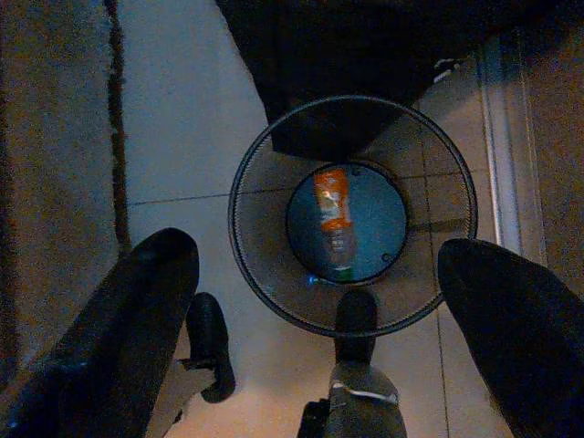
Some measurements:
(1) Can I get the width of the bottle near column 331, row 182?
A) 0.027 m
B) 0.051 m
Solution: B)
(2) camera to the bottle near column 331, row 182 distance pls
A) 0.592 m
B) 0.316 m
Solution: A)
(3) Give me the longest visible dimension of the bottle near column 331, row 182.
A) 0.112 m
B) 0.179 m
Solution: B)
